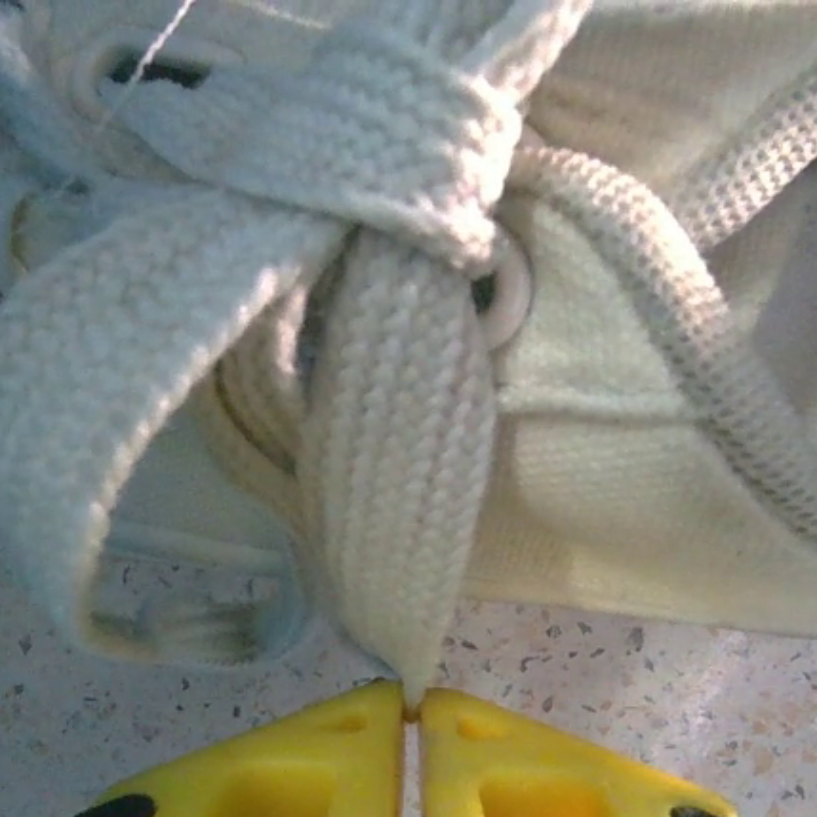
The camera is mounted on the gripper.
If the gripper ignored the item closer to the image's bottom edge, which of the shoe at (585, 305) or the knot would it pick?
Answer: the knot
Someone meant to say 'the left one' of the shoe and the knot, as the camera sees them, but said 'the right one' by mistake. Which did they intend, the shoe or the knot?
Answer: the knot
After a quarter turn counterclockwise, is the knot below or above the shoe?
Answer: below
Turn the image upside down: which of the knot or the shoe would now appear lower?
Answer: the knot
